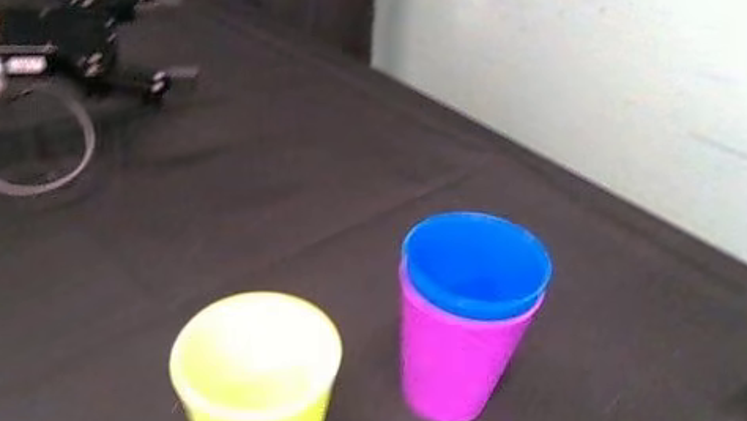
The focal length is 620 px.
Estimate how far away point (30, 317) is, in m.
0.362
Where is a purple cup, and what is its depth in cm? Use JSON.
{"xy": [456, 358], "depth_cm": 27.2}
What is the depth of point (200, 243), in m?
0.422
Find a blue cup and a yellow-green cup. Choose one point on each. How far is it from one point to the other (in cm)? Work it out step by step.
Blue cup: at (476, 265), depth ~ 30.5 cm
Yellow-green cup: at (256, 360), depth ~ 26.3 cm
Difference in the image plane ~ 11.1 cm
Depth difference = 30.5 - 26.3 = 4.2 cm
Straight-line distance = sqrt(difference in the image plane**2 + depth difference**2) = sqrt(11.1**2 + 4.2**2) = 11.9 cm
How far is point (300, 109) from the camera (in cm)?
58.5
